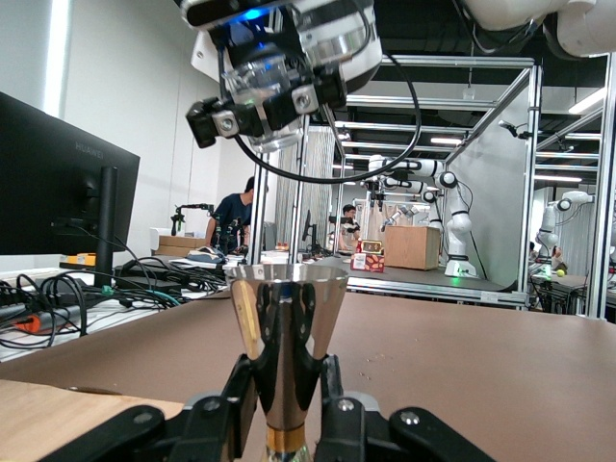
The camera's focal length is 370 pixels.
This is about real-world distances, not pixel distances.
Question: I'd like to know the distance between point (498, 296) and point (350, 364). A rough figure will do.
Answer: 152 centimeters

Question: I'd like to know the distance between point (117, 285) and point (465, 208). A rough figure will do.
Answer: 226 centimeters

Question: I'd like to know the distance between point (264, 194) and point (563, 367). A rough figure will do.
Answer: 108 centimeters

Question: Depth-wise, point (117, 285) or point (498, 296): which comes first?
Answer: point (117, 285)

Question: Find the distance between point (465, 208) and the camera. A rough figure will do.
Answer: 258 centimeters

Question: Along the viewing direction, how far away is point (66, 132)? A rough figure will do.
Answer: 90 centimeters

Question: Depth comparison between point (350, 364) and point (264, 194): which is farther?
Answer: point (264, 194)

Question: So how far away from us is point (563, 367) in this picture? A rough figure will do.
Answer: 65 centimeters

